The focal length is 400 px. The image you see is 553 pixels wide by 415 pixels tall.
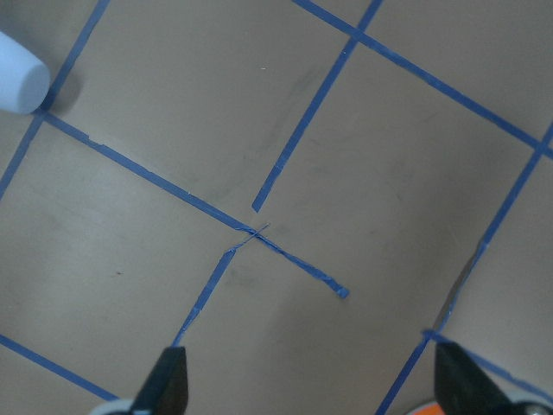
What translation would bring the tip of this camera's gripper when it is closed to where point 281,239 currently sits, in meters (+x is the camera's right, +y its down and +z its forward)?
(-0.011, -0.021, 0.281)

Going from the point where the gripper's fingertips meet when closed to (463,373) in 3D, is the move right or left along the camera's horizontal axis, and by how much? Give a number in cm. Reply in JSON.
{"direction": "right", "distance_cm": 4.5}

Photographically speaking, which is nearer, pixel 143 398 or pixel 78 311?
pixel 143 398

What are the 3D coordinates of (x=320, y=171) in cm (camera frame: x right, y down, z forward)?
(4.2, -3.6, 43.5)

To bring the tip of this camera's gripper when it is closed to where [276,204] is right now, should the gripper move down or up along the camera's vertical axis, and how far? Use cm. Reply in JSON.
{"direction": "up", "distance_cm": 6.0}

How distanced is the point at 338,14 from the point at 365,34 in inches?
1.39

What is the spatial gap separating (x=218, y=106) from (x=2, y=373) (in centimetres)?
38.8

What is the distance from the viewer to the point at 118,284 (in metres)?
0.442

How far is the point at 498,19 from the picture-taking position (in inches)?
16.72

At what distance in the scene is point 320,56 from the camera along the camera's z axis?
16.76 inches

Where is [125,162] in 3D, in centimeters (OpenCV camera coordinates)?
(-16.9, -4.5, 43.2)

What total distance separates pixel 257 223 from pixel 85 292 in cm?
20.6

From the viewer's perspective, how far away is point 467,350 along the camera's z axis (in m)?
0.453

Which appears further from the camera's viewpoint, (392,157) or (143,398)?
(392,157)

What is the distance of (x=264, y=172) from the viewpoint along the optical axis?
0.435 metres

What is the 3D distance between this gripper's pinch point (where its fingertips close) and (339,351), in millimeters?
315

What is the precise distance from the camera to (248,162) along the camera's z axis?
0.433 metres

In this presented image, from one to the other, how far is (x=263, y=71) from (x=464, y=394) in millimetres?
372

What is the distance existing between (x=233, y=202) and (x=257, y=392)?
0.218m

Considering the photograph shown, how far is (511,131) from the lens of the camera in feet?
1.423

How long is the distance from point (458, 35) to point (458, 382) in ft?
1.329

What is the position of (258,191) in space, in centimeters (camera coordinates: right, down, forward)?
(-2.5, -1.5, 43.6)

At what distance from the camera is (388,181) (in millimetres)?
437

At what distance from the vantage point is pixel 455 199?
1.441 ft

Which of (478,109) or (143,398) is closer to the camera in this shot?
(143,398)
